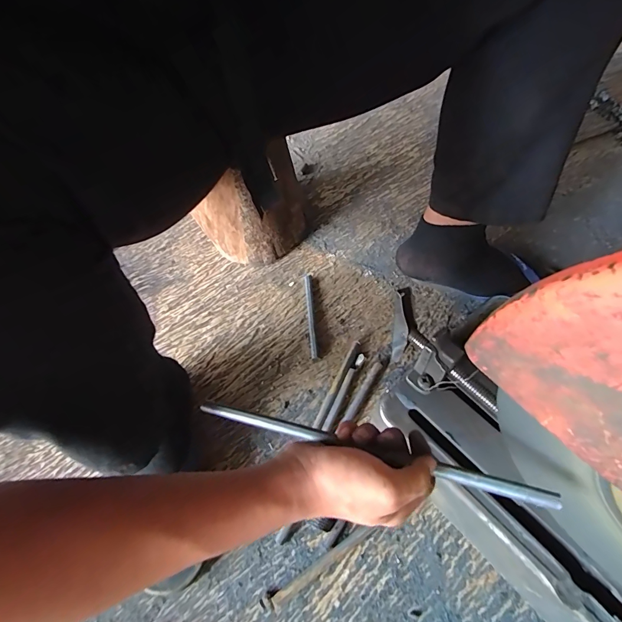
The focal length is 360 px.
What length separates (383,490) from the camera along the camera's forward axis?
0.230 m

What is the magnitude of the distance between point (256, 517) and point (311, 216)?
1.850ft

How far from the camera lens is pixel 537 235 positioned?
637 millimetres

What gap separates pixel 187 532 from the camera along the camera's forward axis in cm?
19.7

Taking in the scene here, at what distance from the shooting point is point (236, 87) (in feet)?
1.167

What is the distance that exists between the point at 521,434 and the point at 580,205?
0.575m

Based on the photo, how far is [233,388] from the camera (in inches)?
20.34

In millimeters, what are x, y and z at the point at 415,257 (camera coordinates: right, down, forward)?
(159, -81, 552)

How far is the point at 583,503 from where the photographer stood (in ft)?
0.886

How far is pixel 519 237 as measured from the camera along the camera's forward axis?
0.636 meters

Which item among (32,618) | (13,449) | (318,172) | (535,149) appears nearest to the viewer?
(32,618)

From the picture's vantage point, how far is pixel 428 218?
50.6 centimetres

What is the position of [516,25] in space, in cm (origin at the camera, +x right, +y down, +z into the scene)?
(17.4, -24.3, 30.9)

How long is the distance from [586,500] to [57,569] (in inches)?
13.06

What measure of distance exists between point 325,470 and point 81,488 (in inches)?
5.59

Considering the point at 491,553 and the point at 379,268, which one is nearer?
the point at 491,553

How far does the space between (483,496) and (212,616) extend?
306mm

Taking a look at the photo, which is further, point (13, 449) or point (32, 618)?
point (13, 449)

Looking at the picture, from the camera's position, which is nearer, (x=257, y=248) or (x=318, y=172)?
(x=257, y=248)

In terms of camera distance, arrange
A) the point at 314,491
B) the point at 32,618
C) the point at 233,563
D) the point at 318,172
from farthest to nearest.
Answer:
the point at 318,172 > the point at 233,563 > the point at 314,491 > the point at 32,618

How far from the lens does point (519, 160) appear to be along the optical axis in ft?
1.194

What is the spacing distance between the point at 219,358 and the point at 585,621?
481 millimetres

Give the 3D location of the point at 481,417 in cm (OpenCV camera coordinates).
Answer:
(19.1, 12.0, 40.8)
